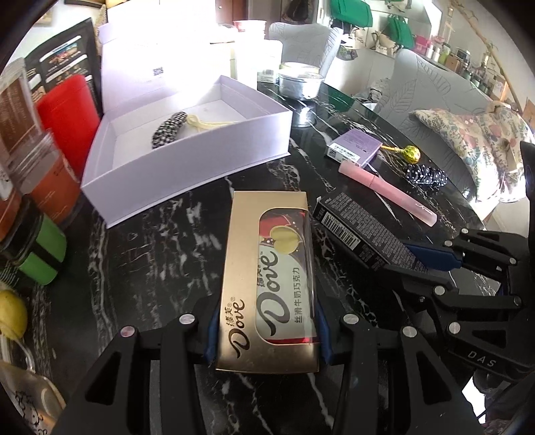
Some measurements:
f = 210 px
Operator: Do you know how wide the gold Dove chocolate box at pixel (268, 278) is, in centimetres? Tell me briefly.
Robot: I'd say 4.3 cm.
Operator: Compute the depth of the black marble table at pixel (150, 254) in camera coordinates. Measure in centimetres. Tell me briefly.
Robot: Looks like 15.5 cm.
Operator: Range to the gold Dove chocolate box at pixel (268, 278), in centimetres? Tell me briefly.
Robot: 9.1 cm, roughly.
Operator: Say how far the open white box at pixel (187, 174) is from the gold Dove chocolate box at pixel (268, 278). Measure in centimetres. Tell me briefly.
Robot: roughly 14.0 cm
